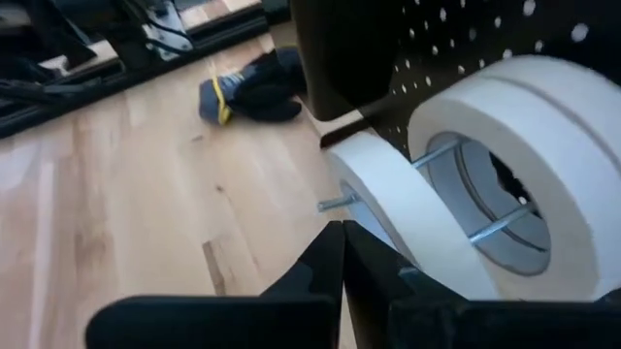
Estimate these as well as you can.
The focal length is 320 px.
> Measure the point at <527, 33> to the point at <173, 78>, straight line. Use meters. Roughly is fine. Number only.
0.50
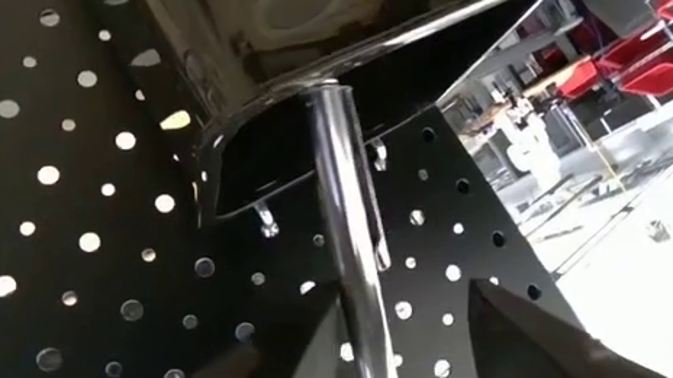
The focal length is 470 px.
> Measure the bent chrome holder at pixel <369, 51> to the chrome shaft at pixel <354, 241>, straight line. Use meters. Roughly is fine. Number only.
0.04
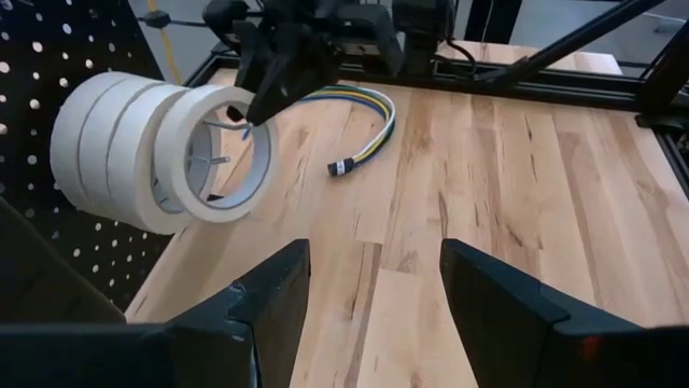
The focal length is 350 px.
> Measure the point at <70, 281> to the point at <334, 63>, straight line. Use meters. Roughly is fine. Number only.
0.22
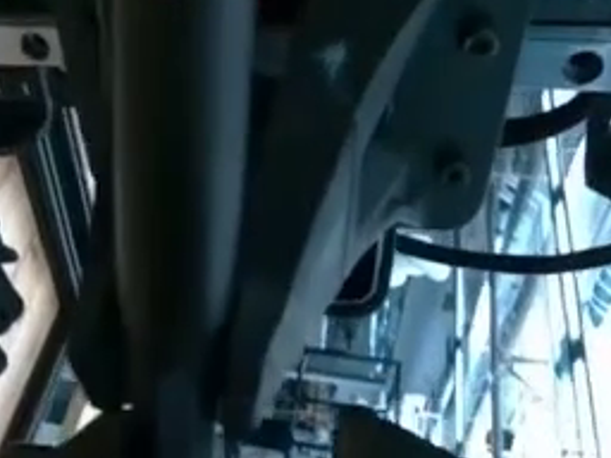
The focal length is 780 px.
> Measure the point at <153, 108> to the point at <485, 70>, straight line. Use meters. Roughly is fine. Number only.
0.07
